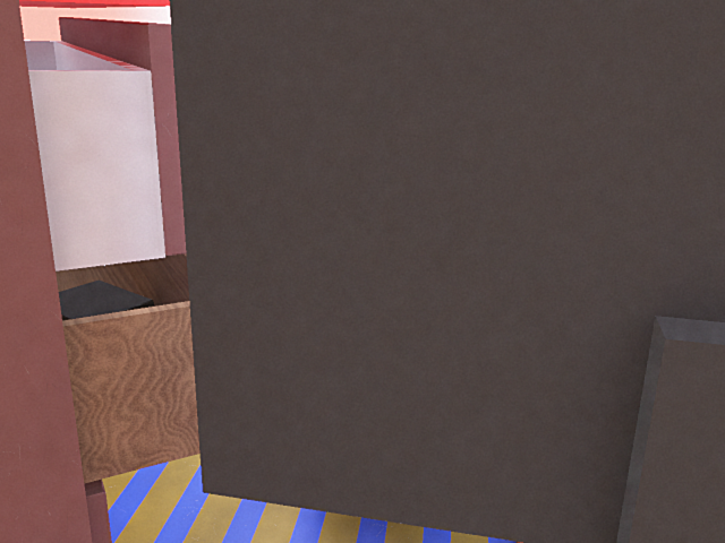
Say whether the spot at (257, 499) sits closer to the lens than the spot at (151, 291) does.
A. No
B. Yes

B. Yes

What's the distance to the spot at (510, 421) from the camera position?
A. 0.088 m
B. 0.676 m
C. 0.173 m
D. 0.342 m

D. 0.342 m

Could you estimate how far the spot at (304, 384) is from the camera?
A. 0.123 m
B. 0.361 m
C. 0.210 m

B. 0.361 m

Give an estimate of the distance between the spot at (510, 421) and the spot at (304, 384).
A. 0.180 m
B. 0.105 m

B. 0.105 m

What distance separates the spot at (169, 321) from the camera?
A. 0.672 m
B. 1.099 m
C. 0.410 m

C. 0.410 m

i need the depth for the spot at (43, 542)
A. 0.404 m
B. 0.063 m
C. 0.218 m
D. 0.117 m

A. 0.404 m

Could you estimate how far the spot at (211, 492) is from the camera?
A. 0.279 m
B. 0.568 m
C. 0.398 m

C. 0.398 m

